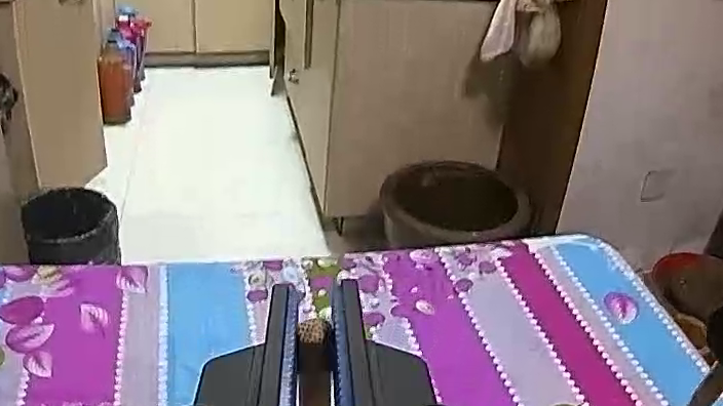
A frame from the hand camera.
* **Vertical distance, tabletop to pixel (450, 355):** 0.000 m
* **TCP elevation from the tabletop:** 0.306 m
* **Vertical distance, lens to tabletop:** 0.399 m
